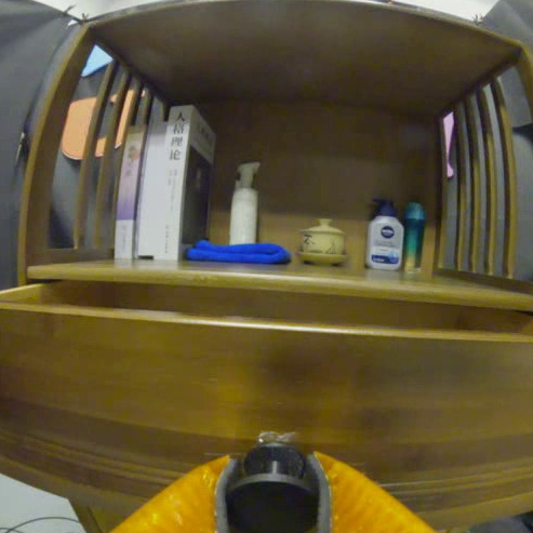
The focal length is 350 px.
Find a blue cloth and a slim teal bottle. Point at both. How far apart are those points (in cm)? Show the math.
Blue cloth: pixel (228, 253), depth ≈ 46.6 cm
Slim teal bottle: pixel (415, 221), depth ≈ 54.8 cm
Offset across the image ≈ 31.9 cm
Depth offset = 54.8 - 46.6 = 8.2 cm
Total distance = √(offset across the image² + depth offset²) = √(31.9² + 8.2²) = 32.9 cm
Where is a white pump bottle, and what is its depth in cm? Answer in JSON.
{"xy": [242, 199], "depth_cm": 54.8}
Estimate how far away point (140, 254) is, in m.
0.462
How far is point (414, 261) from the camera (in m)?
0.572
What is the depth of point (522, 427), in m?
0.143
